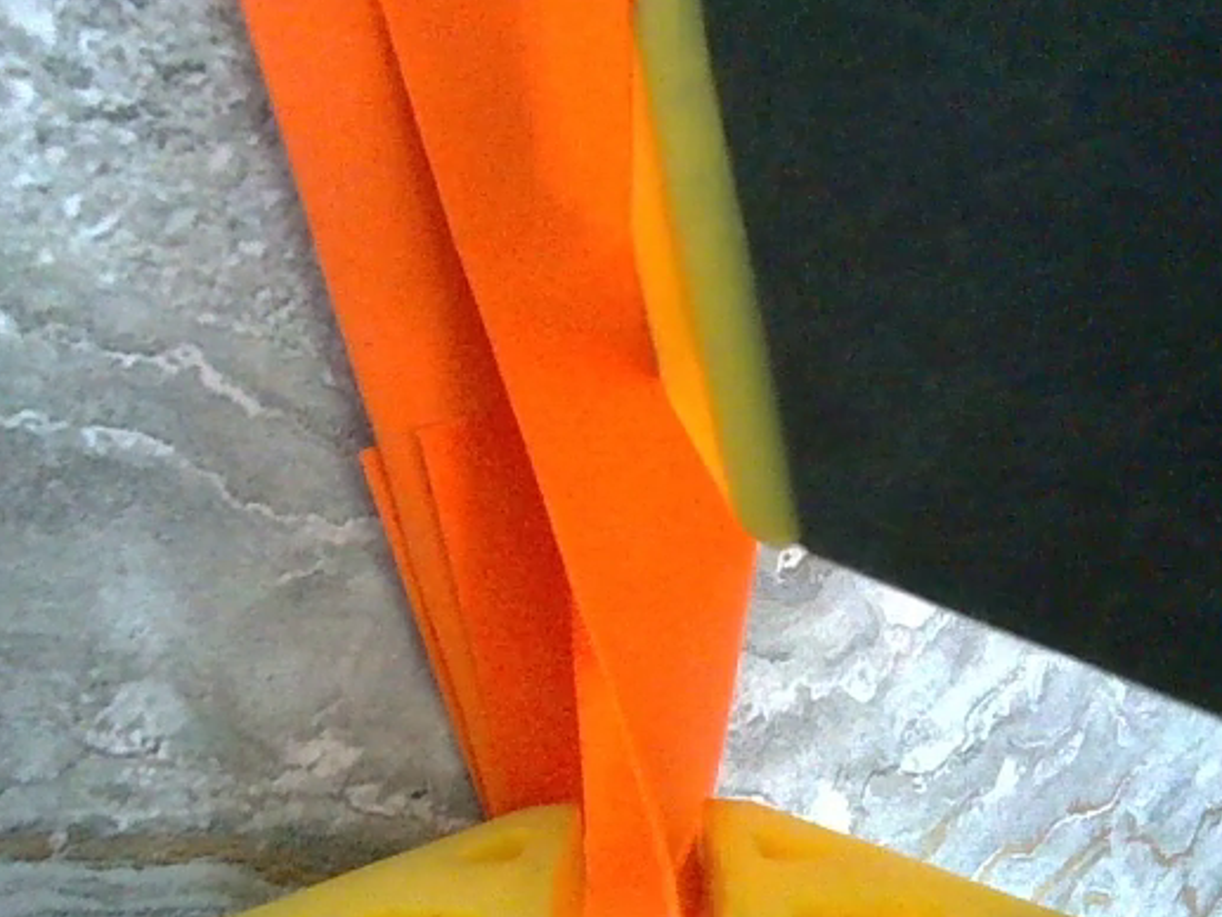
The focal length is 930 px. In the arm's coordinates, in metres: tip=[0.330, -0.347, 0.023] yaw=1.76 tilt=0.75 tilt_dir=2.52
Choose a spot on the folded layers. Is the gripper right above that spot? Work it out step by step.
Folded layers: pixel (566, 410)
Spot straight below the gripper: (631, 852)
Gap right in the image ≈ -0.011 m
Gap up in the image ≈ 0.043 m
Image right, in the arm's axes = (cos(yaw), sin(yaw)) = (cos(1.76), sin(1.76)) = (-0.188, 0.982)
Image up, in the arm's axes = (-sin(yaw), cos(yaw)) = (-0.982, -0.188)
Move = gap right × image right + gap up × image up = -0.011 × (-0.188, 0.982) + 0.043 × (-0.982, -0.188) = (-0.040, -0.019) m
Target = tip + move = (0.330, -0.347) + (-0.040, -0.019) = (0.290, -0.366) m
Distance to move = √((-0.040)² + (-0.019)²) = 0.044 m
Lined up (within 0.02 m)? 0.044 ≥ 0.02, so no
